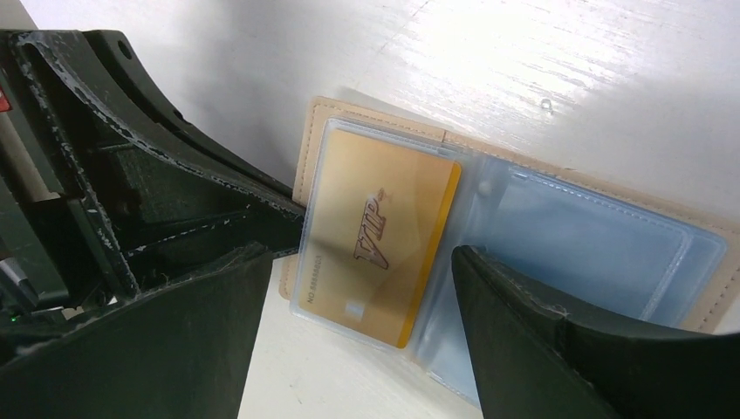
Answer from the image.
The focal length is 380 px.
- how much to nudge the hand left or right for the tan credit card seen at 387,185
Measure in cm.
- right: 1.0 cm
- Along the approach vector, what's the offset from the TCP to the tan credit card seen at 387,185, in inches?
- 0.9 in
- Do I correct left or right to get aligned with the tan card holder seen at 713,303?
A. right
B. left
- A.
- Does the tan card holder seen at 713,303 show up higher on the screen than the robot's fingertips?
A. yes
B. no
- B.
